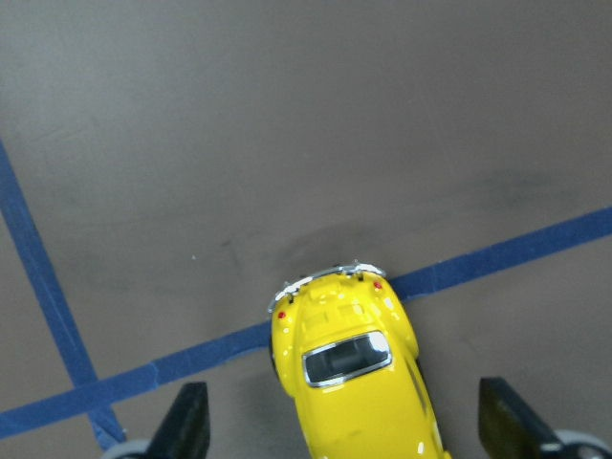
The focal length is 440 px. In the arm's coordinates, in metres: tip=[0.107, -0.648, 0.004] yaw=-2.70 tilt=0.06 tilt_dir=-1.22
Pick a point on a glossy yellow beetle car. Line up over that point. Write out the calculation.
Glossy yellow beetle car: pixel (354, 392)
Going straight down, the gripper lands at: (340, 389)
Gap right in the image ≈ 0.002 m
Gap up in the image ≈ 0.012 m
Image right, in the arm's axes = (cos(yaw), sin(yaw)) = (cos(-2.70), sin(-2.70)) = (-0.904, -0.427)
Image up, in the arm's axes = (-sin(yaw), cos(yaw)) = (0.427, -0.904)
Move = gap right × image right + gap up × image up = 0.002 × (-0.904, -0.427) + 0.012 × (0.427, -0.904) = (0.003, -0.012) m
New position = tip + move = (0.107, -0.648) + (0.003, -0.012) = (0.110, -0.660) m
Distance to move = √(0.003² + (-0.012)²) = 0.012 m
Already lined up (within 0.02 m)? 0.012 < 0.02, so yes
